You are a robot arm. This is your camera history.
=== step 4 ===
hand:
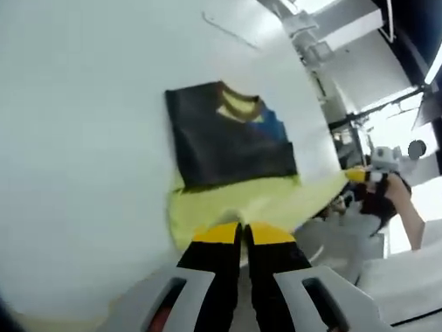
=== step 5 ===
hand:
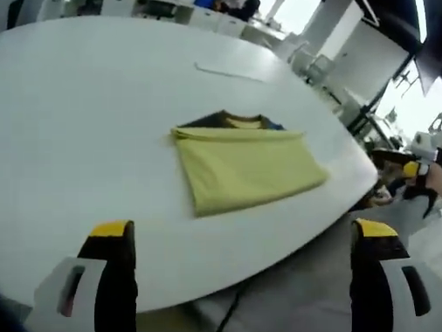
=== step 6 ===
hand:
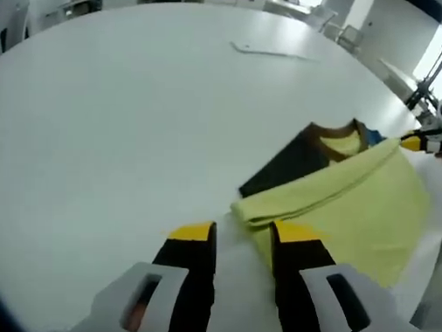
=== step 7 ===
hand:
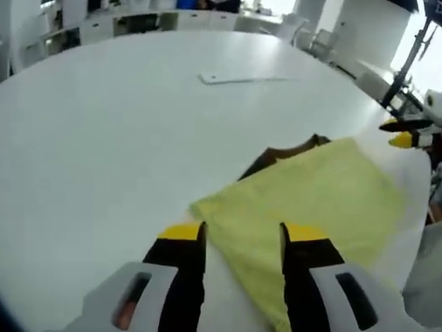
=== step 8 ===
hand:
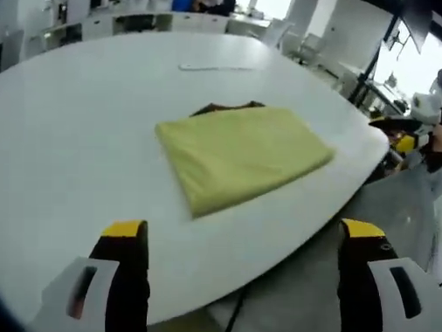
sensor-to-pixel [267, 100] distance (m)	0.505
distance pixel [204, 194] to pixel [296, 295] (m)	0.196
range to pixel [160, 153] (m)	0.308
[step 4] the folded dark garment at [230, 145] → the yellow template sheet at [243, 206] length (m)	0.107
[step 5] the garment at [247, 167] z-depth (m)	0.355
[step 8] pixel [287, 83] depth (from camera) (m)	0.640
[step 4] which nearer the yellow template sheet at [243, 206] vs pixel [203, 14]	yellow template sheet at [243, 206]
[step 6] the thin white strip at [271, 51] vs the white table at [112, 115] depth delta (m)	0.177
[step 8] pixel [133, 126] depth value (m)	0.335
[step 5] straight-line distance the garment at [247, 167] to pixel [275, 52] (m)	2.382
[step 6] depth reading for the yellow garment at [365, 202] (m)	0.164
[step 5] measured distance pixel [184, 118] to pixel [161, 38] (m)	0.523
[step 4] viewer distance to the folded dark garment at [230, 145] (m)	0.320
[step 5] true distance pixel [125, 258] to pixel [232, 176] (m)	0.259
